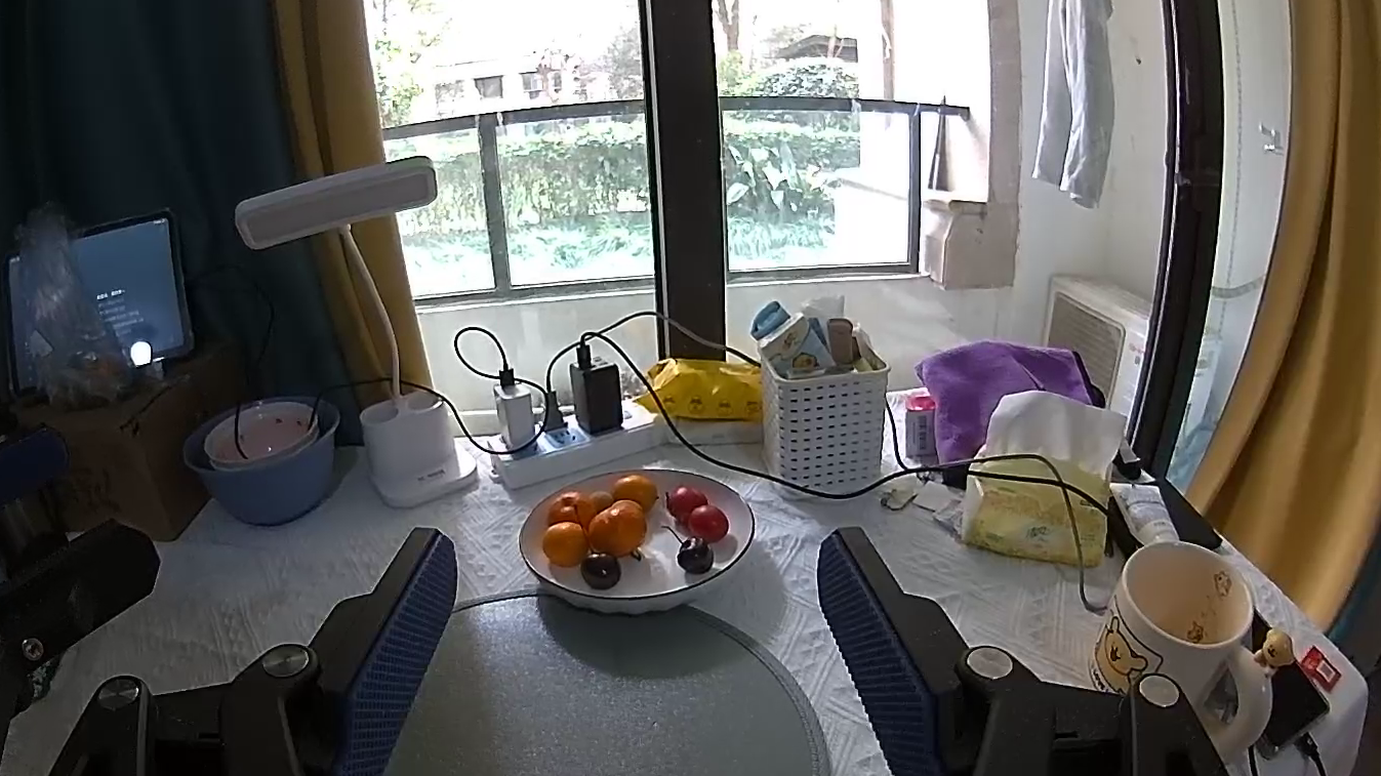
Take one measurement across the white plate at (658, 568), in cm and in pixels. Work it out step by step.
Real size ≈ 17.5 cm
Edge pixels: (520, 541), (750, 541)
Size in the image = 750 − 520 = 230 px
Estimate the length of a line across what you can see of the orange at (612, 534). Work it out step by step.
Real size ≈ 4.6 cm
Edge pixels: (593, 548), (644, 513)
Size in the image = √((644 − 593)² + (548 − 513)²) = 62 px
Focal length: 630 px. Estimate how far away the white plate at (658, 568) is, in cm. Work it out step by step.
Distance = focal length × real size / size in the image = 630 × 17.5 / 230 = 47.9 cm
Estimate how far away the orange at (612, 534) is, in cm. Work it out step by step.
Distance = focal length × real size / size in the image = 630 × 4.6 / 62 = 46.7 cm
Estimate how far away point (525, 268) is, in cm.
212.0
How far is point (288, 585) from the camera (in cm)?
44.4
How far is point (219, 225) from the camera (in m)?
0.591
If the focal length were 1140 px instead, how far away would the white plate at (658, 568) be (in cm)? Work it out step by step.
Distance = focal length × real size / size in the image = 1140 × 17.5 / 230 = 86.7 cm
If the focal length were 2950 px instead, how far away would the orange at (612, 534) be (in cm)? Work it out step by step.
Distance = focal length × real size / size in the image = 2950 × 4.6 / 62 = 218.9 cm
